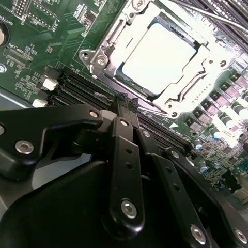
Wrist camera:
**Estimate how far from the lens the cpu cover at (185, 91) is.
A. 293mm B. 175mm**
B. 175mm

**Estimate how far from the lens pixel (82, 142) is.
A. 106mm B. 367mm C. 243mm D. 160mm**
A. 106mm

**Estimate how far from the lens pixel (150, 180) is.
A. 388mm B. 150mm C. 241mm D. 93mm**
D. 93mm

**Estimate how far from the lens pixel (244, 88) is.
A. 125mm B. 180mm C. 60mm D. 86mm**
B. 180mm

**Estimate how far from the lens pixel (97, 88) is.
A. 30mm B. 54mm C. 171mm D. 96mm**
C. 171mm

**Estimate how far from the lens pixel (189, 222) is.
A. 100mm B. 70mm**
B. 70mm

